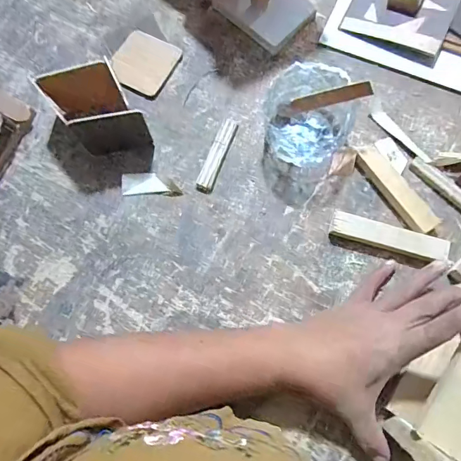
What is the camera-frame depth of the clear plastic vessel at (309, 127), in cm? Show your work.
Edges: (309, 62), (309, 167)
Physical size across the view ≈ 10.6 cm
Apparent size = 167 − 62 = 105 px
Focal length ≈ 410 px
Depth = focal length × physical size ÷ apparent size = 410 × 10.6 ÷ 105 = 41.4 cm
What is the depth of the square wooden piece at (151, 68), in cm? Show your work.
Edges: (158, 38), (127, 87)
Physical size across the view ≈ 6.5 cm
Apparent size = √((158 − 127)² + (87 − 38)²) = 58 px
Depth = focal length × physical size ÷ apparent size = 410 × 6.5 ÷ 58 = 45.9 cm
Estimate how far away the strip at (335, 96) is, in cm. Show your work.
Edges: (288, 107), (372, 86)
Physical size across the view ≈ 8.4 cm
Apparent size = √((372 − 288)² + (107 − 86)²) = 87 px
Depth = focal length × physical size ÷ apparent size = 410 × 8.4 ÷ 87 = 39.6 cm
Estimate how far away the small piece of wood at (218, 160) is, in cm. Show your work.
Edges: (231, 119), (201, 192)
Physical size across the view ≈ 8.2 cm
Apparent size = √((231 − 201)² + (192 − 119)²) = 79 px
Depth = focal length × physical size ÷ apparent size = 410 × 8.2 ÷ 79 = 42.6 cm
